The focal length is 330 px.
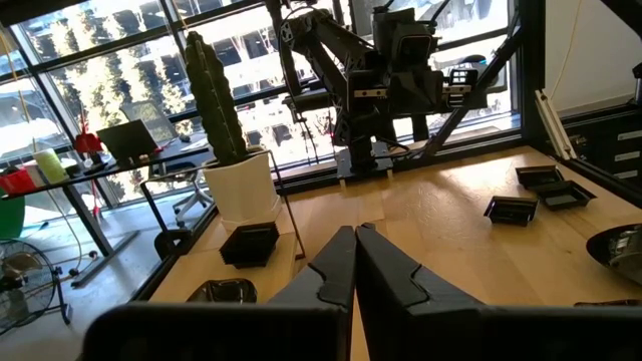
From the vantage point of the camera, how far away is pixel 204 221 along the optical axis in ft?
2.337

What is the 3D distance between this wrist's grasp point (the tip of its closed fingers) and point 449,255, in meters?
0.368

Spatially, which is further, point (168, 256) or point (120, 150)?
point (120, 150)

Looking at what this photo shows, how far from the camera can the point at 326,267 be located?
0.073 metres

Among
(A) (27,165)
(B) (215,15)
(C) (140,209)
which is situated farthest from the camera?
(C) (140,209)

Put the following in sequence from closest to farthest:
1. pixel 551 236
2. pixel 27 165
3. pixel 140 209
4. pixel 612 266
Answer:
pixel 612 266 < pixel 551 236 < pixel 27 165 < pixel 140 209

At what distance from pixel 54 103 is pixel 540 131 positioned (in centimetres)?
418.4

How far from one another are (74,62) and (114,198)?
1389 mm

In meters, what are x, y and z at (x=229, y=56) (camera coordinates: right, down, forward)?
(-0.912, -1.223, 3.110)

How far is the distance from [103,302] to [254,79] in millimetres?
2214

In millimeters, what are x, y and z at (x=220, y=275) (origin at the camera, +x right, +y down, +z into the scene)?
(-168, 148, 525)

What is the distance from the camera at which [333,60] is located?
71.8cm

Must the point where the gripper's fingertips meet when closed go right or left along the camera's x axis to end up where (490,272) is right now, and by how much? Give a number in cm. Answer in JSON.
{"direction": "right", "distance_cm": 18.9}

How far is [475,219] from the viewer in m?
0.493

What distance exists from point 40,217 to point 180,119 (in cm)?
159.1

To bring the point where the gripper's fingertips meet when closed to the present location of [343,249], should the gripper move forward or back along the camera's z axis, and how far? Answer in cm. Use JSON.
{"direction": "back", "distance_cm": 2.6}

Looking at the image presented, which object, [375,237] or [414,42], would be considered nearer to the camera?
[375,237]

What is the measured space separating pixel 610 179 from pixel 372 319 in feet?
1.942

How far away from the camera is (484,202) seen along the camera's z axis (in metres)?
0.531

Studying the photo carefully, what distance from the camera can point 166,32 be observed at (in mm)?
3031

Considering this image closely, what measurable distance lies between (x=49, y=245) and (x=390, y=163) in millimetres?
3421

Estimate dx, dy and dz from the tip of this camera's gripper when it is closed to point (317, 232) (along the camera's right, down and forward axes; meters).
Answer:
(-0.022, 0.066, 0.465)

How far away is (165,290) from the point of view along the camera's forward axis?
1.713ft

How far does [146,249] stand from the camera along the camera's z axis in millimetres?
2571

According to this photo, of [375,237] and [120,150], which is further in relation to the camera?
[120,150]

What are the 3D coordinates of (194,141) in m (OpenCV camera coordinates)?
(-0.871, -0.281, 2.172)

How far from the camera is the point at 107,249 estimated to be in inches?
103.29
